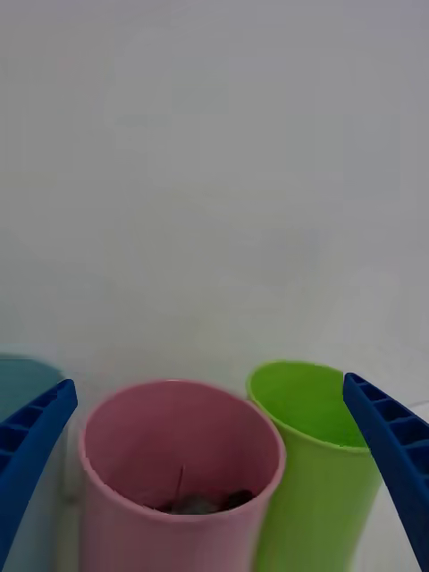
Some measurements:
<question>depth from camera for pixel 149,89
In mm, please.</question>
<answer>Roughly 374 millimetres</answer>
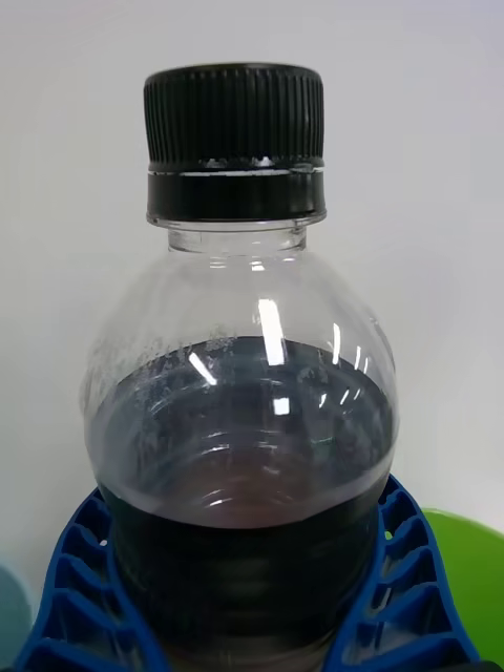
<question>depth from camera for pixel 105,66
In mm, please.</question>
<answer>Roughly 245 millimetres</answer>
